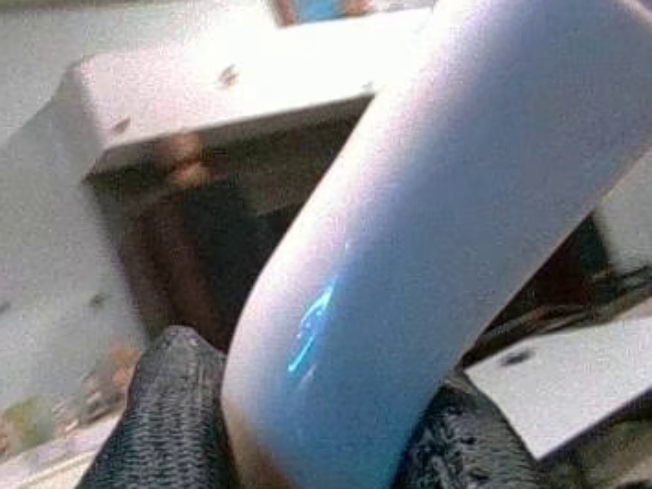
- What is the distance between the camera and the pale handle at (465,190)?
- 7.0 cm.
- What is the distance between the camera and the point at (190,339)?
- 8.3 cm.
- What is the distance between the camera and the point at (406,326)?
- 7.0 cm.
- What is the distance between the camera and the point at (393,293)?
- 7.0 cm.
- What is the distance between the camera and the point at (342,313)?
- 7.0 cm.
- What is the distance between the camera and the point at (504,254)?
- 7.3 cm.
